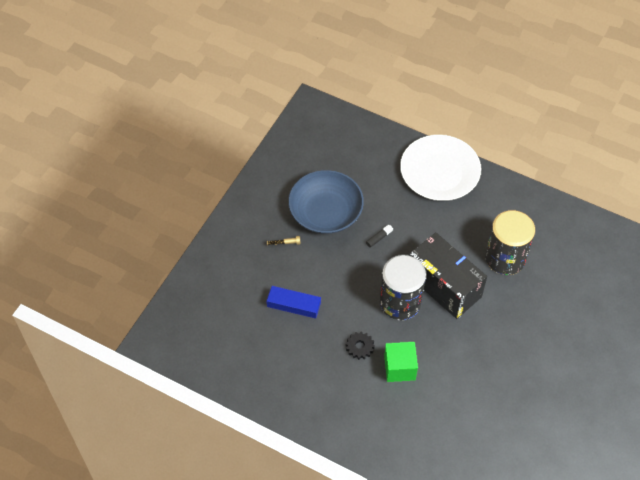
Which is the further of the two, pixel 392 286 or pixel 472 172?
pixel 472 172

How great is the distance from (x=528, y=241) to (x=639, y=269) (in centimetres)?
24.5

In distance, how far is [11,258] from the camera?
311.0 cm

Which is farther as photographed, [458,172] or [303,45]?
[303,45]

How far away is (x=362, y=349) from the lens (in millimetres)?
1947

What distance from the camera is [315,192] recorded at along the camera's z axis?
2.12 m

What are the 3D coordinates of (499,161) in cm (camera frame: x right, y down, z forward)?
(52.8, -23.1, 329.0)

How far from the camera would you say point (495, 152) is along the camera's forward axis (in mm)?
3308

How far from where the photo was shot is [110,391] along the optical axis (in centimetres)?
163.8

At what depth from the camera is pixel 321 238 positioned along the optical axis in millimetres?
2078

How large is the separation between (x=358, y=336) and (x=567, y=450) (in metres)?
0.40

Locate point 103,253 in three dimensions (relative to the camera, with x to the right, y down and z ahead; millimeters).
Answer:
(-604, 38, 3120)

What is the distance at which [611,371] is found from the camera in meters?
1.94

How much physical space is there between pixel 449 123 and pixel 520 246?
146.0cm

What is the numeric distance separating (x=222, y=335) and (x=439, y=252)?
410 mm

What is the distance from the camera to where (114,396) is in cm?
164.8

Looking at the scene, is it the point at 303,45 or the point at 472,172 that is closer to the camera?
the point at 472,172
